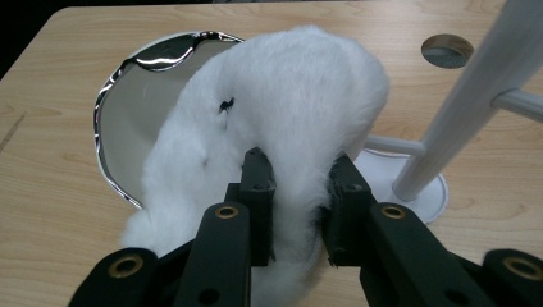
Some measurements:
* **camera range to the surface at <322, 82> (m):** 0.084
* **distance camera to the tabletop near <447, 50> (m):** 0.288
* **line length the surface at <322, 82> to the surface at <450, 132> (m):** 0.077
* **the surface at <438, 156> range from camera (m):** 0.145
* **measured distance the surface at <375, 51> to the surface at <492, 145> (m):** 0.142
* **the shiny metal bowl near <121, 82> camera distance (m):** 0.176
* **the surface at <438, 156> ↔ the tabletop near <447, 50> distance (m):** 0.204
